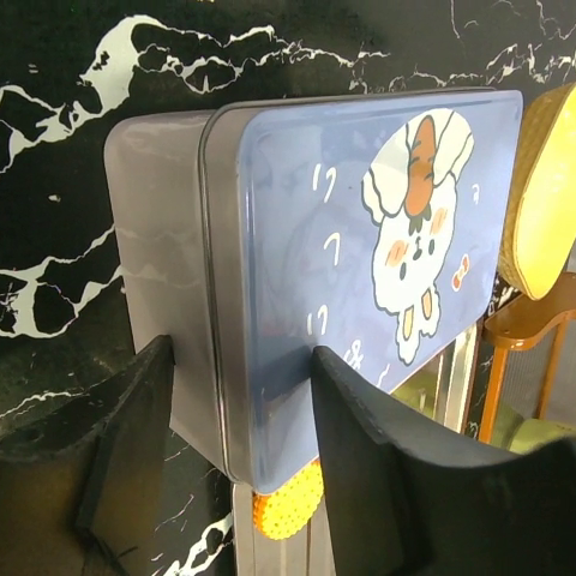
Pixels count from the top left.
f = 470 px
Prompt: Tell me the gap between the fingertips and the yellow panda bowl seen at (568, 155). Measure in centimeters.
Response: 37.3

